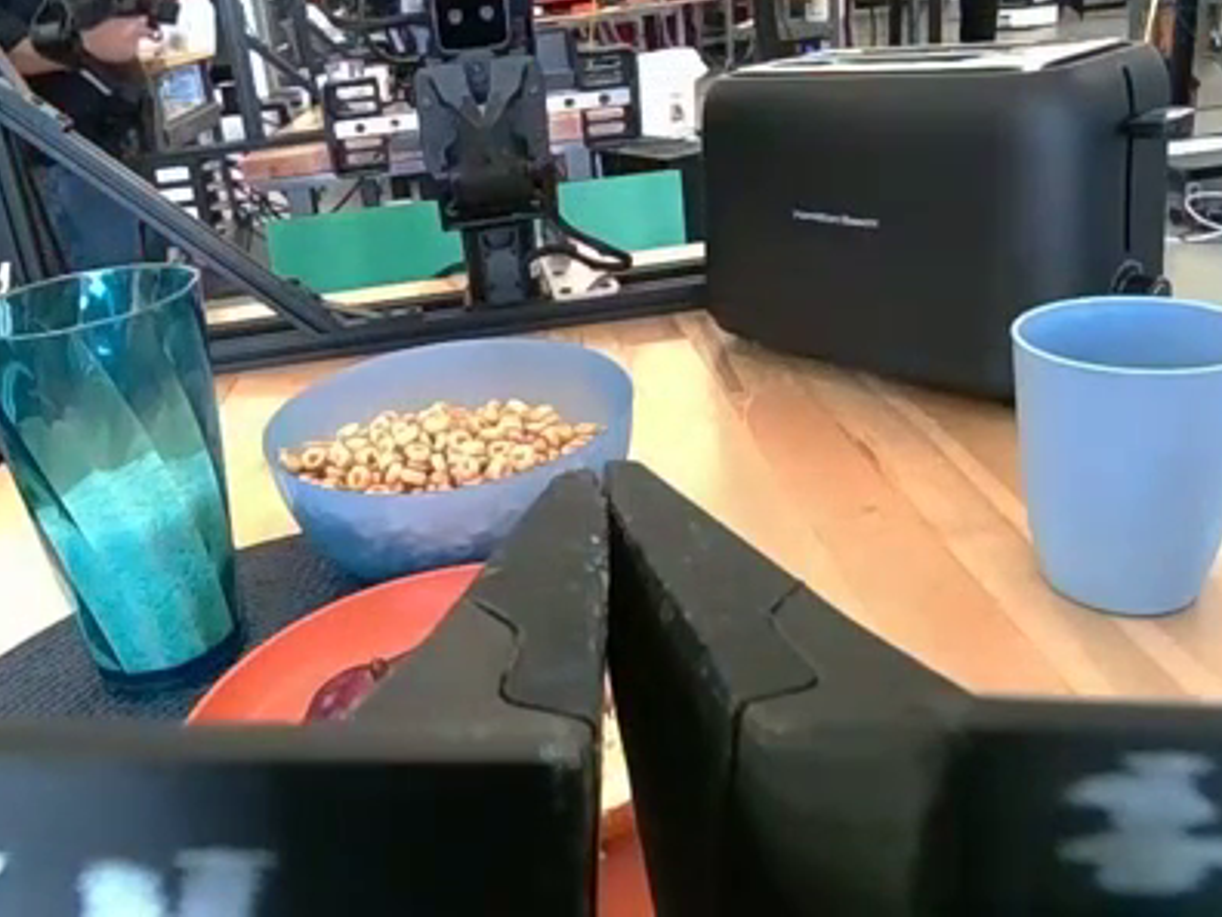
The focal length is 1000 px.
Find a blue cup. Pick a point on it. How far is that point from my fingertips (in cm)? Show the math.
Where the fingertips would meet: pixel (579, 528), depth: about 10.9 cm
Blue cup: pixel (1174, 418), depth: about 32.6 cm
Ahead = object depth - fingertip depth = 32.6 - 10.9 = 21.7 cm
Right of the fingertips: about 21.7 cm
Down from the fingertips: about 0.1 cm
Straight-line distance = sqrt(ahead^2 + right^2 + down^2) = sqrt(21.7^2 + 21.7^2 + 0.1^2) = 30.7 cm
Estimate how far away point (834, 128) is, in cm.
55.7
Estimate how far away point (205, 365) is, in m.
0.389
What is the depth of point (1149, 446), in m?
0.332
